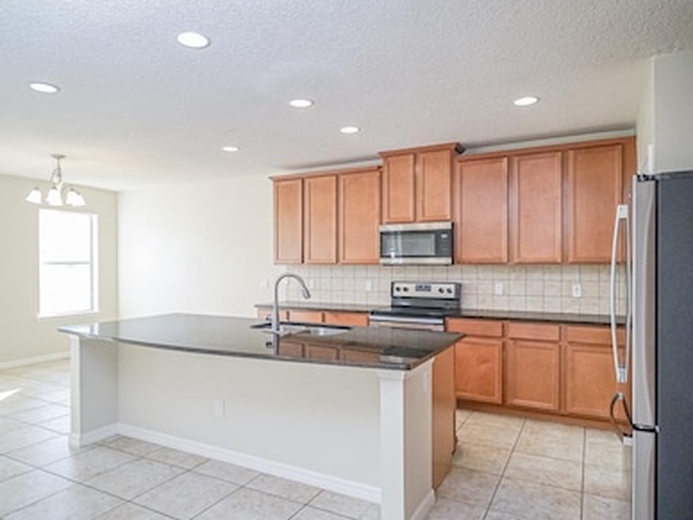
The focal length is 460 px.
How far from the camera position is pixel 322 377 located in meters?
2.73

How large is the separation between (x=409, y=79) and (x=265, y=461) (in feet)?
8.55

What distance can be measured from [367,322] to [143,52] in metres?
3.12

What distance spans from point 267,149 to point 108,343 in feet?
7.75

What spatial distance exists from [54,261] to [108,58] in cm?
496

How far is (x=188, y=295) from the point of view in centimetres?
663

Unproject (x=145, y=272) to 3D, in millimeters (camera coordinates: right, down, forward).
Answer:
(-3127, 197, 6995)

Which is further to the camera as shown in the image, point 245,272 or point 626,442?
point 245,272

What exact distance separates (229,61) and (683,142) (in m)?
2.55

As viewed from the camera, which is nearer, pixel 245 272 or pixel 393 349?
pixel 393 349

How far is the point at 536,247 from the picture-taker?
4167 millimetres

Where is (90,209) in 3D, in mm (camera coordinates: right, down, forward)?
(-3928, -760, 6885)

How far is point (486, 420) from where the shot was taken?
4030mm

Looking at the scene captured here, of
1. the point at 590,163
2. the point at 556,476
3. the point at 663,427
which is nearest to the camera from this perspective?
the point at 663,427

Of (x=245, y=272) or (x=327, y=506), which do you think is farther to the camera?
(x=245, y=272)

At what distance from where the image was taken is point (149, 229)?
696 cm

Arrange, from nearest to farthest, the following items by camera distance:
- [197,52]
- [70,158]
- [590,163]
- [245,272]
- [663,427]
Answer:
[663,427], [197,52], [590,163], [70,158], [245,272]

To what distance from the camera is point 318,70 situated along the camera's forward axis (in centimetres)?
275

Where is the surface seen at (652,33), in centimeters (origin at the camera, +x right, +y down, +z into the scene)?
(151, -112, 238)

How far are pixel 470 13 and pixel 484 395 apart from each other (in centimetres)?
312

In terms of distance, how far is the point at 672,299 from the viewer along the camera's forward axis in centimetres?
191

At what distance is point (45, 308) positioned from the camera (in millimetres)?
6249

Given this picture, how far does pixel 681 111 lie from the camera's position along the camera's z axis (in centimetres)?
263
